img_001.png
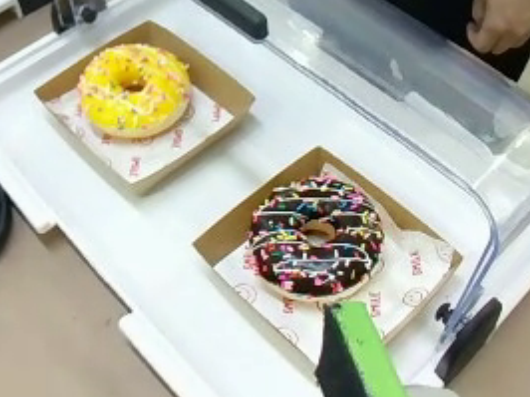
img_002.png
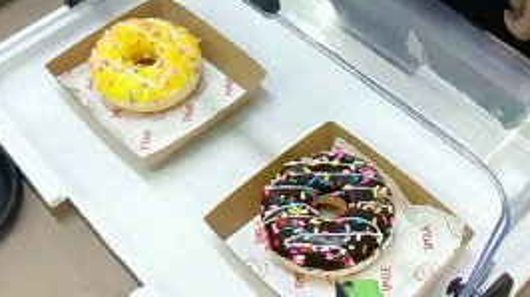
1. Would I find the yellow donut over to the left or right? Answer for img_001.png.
left
